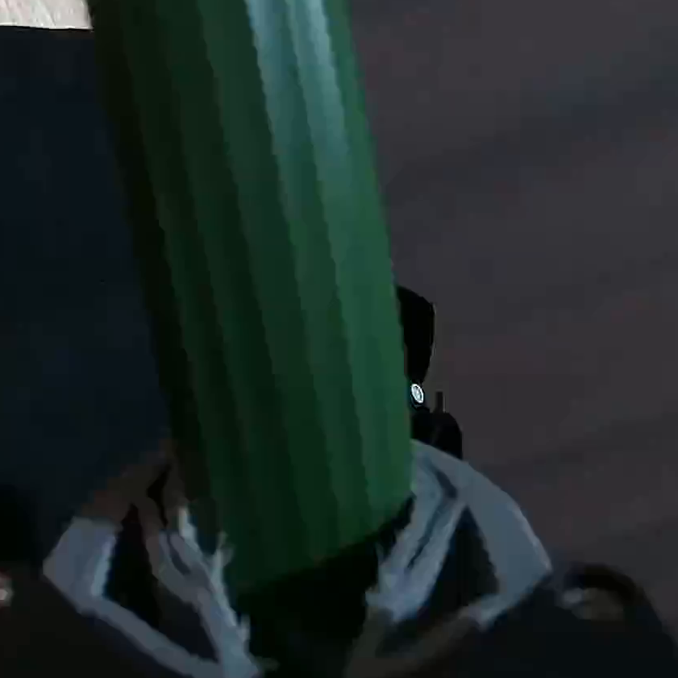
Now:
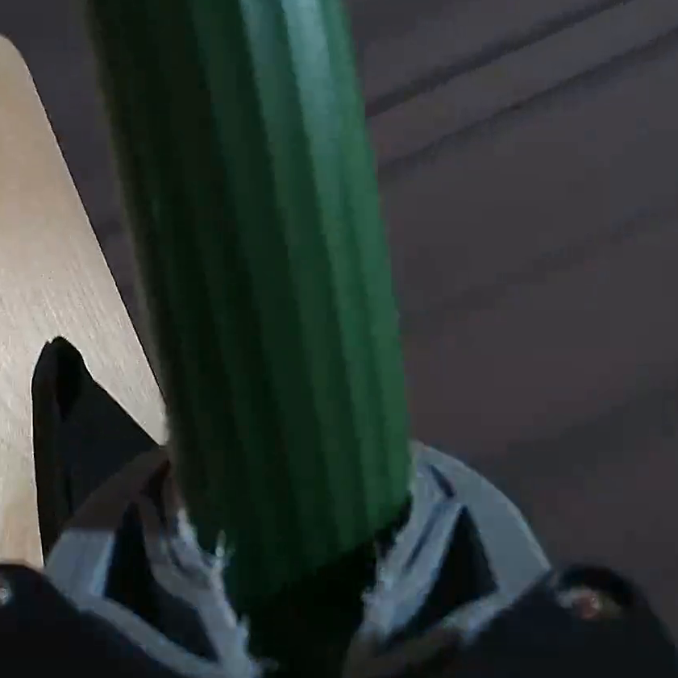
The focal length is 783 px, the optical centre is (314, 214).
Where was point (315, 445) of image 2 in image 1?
on the gripper
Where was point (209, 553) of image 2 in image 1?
on the gripper
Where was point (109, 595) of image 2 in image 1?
on the gripper
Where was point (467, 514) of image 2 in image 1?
on the gripper
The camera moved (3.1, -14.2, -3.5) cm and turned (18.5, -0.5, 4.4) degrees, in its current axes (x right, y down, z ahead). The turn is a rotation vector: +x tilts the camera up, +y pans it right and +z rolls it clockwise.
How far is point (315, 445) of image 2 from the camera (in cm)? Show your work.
Same point in image 1: it moves with the camera, so can't triangulate
Estimated depth: about 8.9 cm
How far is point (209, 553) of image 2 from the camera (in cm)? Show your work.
Same point in image 1: it moves with the camera, so can't triangulate
Estimated depth: about 9.1 cm
